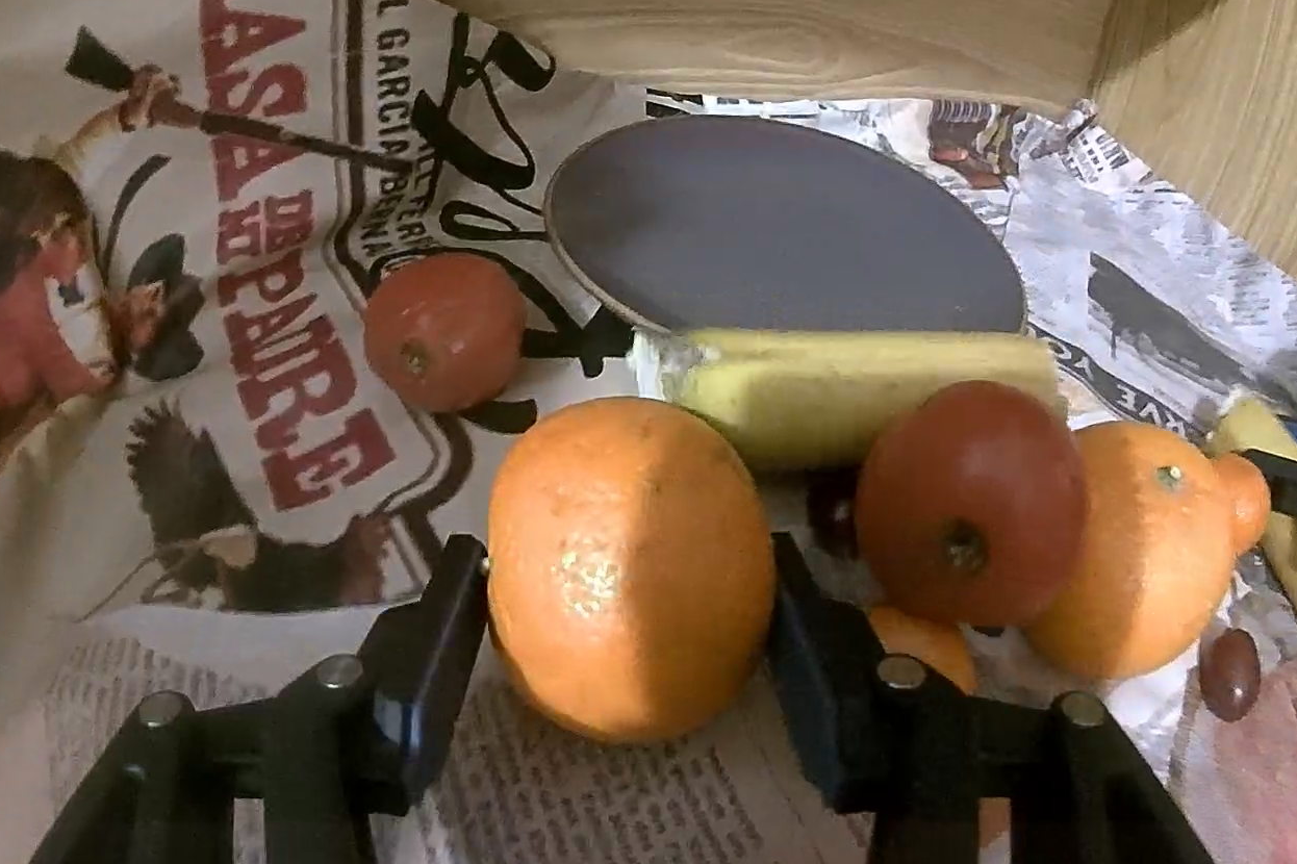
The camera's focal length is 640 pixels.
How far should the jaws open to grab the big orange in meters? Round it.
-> 0.04 metres
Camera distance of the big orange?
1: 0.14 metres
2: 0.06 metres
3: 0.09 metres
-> 3
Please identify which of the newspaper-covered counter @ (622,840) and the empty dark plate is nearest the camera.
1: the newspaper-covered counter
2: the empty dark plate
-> 1
